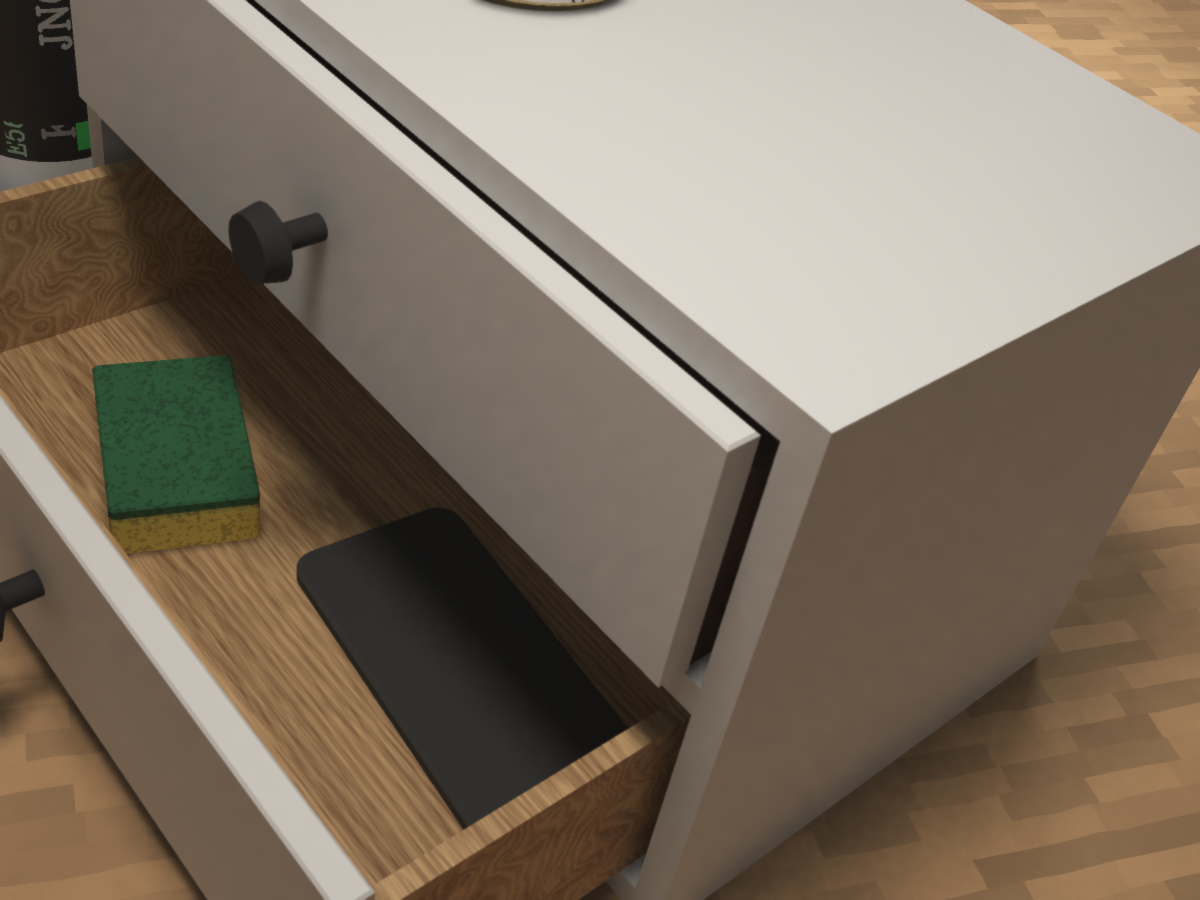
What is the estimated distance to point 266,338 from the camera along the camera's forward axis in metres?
0.693

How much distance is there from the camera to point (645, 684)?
57.3cm

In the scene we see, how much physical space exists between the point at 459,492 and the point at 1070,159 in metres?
0.295

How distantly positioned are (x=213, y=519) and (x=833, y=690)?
0.261m

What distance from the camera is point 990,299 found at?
404 mm

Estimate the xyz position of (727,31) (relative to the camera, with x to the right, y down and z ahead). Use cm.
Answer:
(4.4, -14.6, 50.2)

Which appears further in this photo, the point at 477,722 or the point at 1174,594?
the point at 1174,594

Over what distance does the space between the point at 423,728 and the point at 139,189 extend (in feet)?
0.950

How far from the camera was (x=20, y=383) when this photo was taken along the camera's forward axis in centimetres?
64.4

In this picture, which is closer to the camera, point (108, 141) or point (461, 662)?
point (461, 662)

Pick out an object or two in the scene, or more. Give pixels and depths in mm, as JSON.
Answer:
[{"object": "phone", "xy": [456, 659], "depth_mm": 557}]

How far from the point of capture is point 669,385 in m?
0.378

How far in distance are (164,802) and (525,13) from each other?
0.954 feet

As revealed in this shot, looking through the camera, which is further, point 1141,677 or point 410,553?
point 1141,677

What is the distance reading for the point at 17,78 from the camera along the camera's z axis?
69.7 cm

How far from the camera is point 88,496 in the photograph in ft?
1.970

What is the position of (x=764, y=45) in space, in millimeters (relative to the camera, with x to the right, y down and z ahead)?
(57, -140, 498)

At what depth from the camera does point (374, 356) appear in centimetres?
49.2
